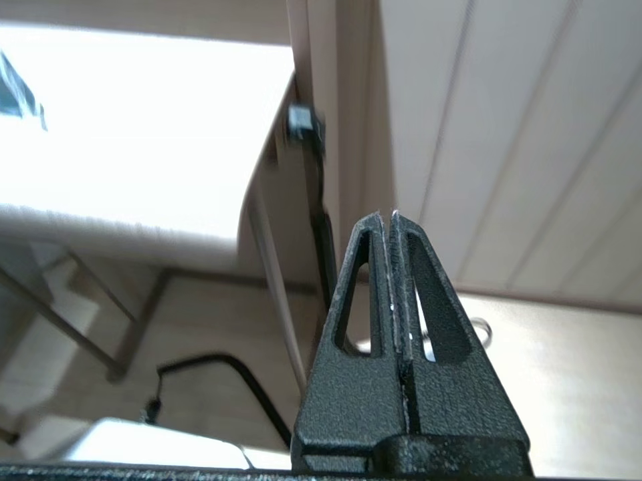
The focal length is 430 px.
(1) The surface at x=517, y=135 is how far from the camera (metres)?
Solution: 0.91
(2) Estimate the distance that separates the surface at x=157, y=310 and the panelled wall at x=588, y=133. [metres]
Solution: 1.31
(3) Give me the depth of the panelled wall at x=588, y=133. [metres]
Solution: 0.87
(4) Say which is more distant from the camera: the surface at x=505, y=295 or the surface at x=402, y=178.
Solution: surface at x=505, y=295
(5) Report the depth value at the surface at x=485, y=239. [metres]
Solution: 1.23
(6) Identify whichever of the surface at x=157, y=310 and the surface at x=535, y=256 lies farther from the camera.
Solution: surface at x=157, y=310
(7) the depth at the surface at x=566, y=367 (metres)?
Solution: 1.31
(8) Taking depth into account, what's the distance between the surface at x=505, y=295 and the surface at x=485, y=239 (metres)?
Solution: 0.35
